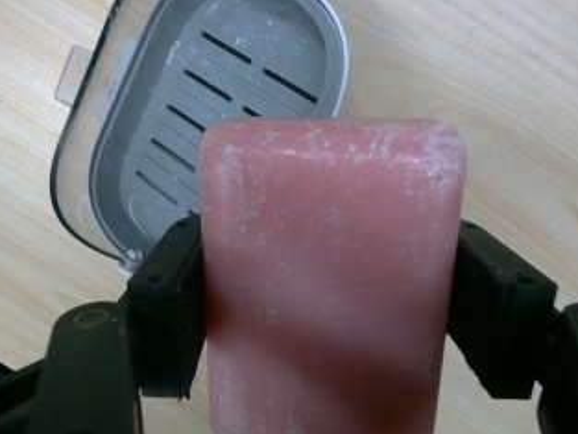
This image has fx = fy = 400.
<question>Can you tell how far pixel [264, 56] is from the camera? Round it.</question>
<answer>Roughly 15 centimeters.</answer>
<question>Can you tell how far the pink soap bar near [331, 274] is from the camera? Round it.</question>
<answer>Roughly 7 centimeters.</answer>
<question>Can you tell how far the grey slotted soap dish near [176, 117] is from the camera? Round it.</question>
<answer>Roughly 17 centimeters.</answer>
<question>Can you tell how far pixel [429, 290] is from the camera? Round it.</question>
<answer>Roughly 7 centimeters.</answer>
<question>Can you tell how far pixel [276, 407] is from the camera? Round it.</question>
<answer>Roughly 8 centimeters.</answer>
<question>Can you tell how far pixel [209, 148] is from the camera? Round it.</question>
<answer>Roughly 7 centimeters.</answer>
